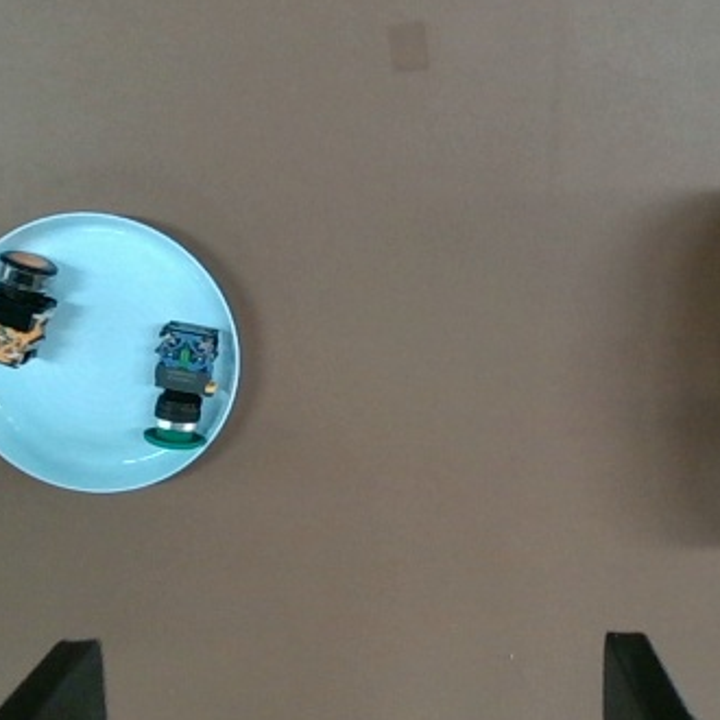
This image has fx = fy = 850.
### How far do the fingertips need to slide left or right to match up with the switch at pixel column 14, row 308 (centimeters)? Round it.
left by 24 cm

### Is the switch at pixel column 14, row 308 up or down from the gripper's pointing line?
up

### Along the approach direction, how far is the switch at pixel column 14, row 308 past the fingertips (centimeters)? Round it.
36 cm

